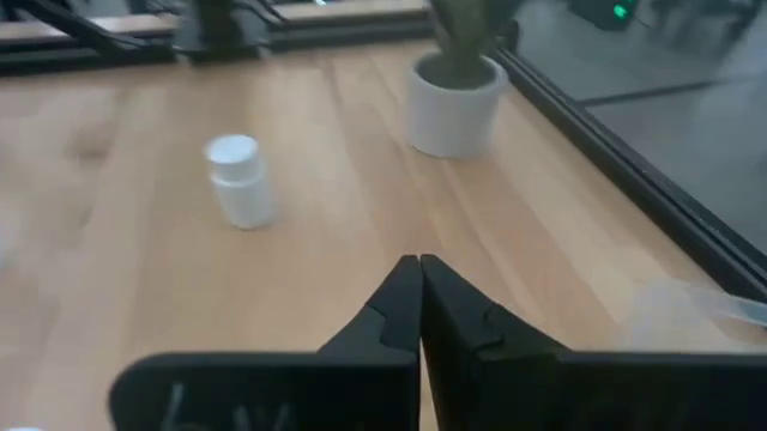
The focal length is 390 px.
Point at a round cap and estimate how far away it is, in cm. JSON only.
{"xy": [233, 149], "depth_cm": 28.6}
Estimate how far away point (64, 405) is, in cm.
22.5
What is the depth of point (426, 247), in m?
0.32
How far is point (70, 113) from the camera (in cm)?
43.4
